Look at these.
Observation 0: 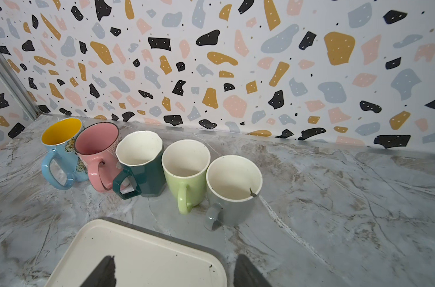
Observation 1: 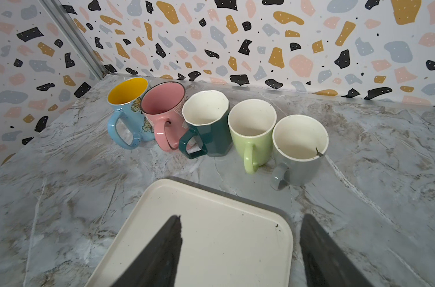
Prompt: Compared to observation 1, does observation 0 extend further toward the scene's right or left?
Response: right

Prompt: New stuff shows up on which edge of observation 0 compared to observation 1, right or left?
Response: right

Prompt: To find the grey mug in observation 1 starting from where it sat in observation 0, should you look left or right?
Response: right

